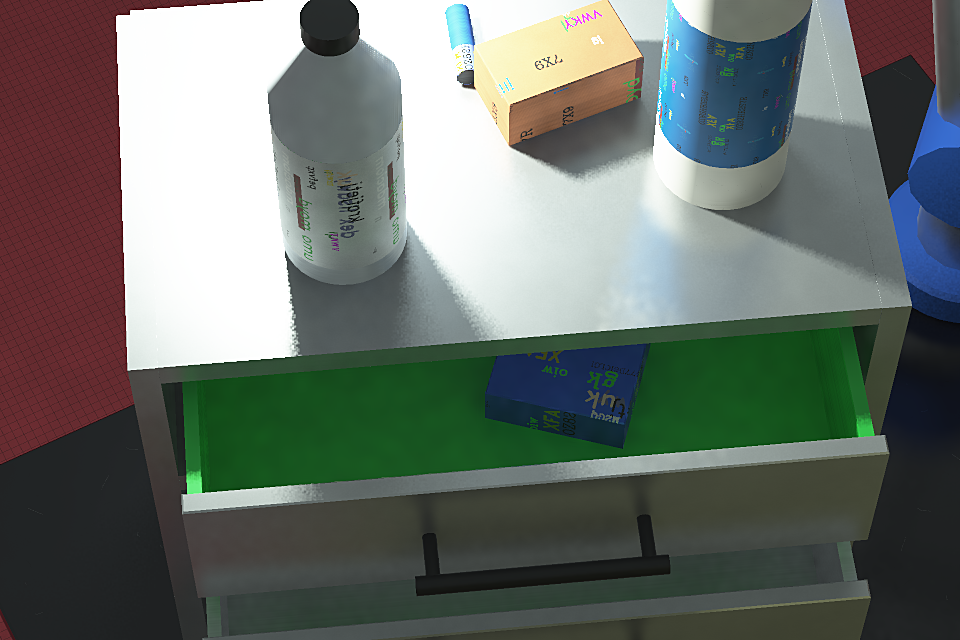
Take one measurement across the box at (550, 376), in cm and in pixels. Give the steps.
Physical size ~ 8.4 cm
Opposite edges: (494, 364), (636, 396)
Apparent size = sqrt((636 - 494)**2 + (396 - 364)**2) = 146 px
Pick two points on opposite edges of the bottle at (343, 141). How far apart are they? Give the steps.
Physical size ~ 6.9 cm
Opposite edges: (272, 145), (403, 138)
Apparent size = sqrt((403 - 272)**2 + (145 - 138)**2) = 131 px
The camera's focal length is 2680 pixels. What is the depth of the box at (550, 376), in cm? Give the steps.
Depth = focal length * physical size / apparent size = 2680 * 8.4 / 146 = 154.2 cm
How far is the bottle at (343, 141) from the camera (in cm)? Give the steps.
Depth = focal length * physical size / apparent size = 2680 * 6.9 / 131 = 141.2 cm
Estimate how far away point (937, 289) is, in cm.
203.5
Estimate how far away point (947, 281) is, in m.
2.039
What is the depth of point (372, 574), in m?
1.508
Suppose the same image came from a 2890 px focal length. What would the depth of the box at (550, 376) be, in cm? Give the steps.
Depth = focal length * physical size / apparent size = 2890 * 8.4 / 146 = 166.3 cm
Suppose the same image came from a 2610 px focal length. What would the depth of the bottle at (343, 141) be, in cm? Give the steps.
Depth = focal length * physical size / apparent size = 2610 * 6.9 / 131 = 137.5 cm
